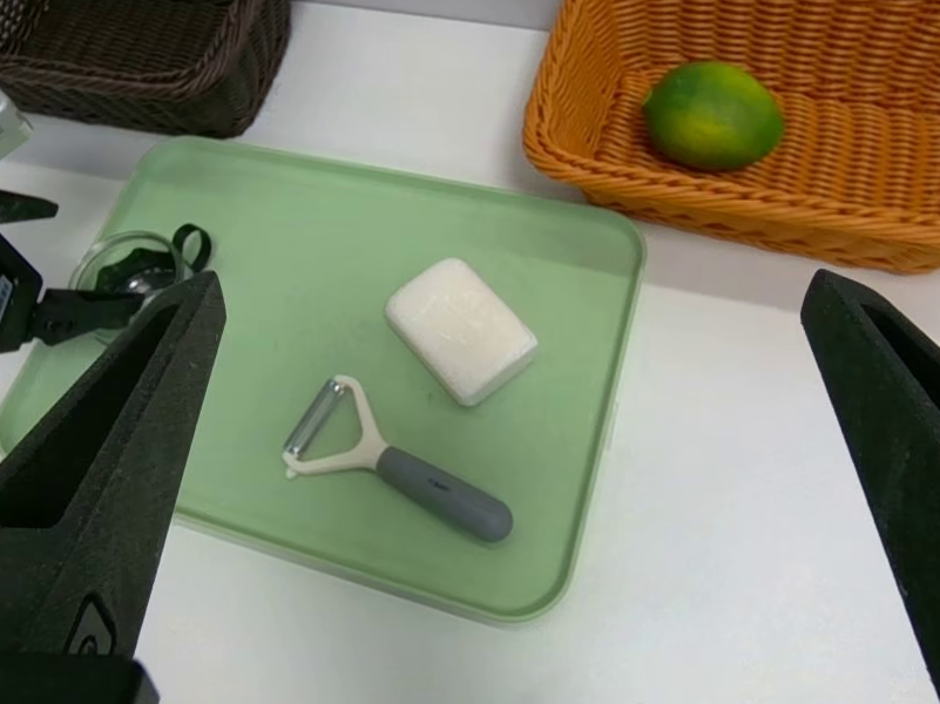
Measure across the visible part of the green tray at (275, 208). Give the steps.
Physical size ~ 27.5 cm
Edge pixels: (301, 562), (385, 169)
Apparent size = sqrt((385 - 301)**2 + (562 - 169)**2) = 402 px
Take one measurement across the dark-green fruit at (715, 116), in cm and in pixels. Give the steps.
Physical size ~ 8.3 cm
Edge pixels: (643, 116), (783, 116)
Apparent size = 783 - 643 = 140 px
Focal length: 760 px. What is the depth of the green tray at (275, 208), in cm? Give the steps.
Distance = focal length * physical size / apparent size = 760 * 27.5 / 402 = 52.0 cm
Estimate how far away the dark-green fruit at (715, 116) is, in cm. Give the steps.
Distance = focal length * physical size / apparent size = 760 * 8.3 / 140 = 45.1 cm
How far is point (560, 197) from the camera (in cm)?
53.1
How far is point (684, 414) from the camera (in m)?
0.451
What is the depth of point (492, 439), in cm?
45.7
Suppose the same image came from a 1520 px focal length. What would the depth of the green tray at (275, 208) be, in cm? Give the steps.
Distance = focal length * physical size / apparent size = 1520 * 27.5 / 402 = 104.0 cm
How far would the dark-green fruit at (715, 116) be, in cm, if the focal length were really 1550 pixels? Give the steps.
Distance = focal length * physical size / apparent size = 1550 * 8.3 / 140 = 91.9 cm
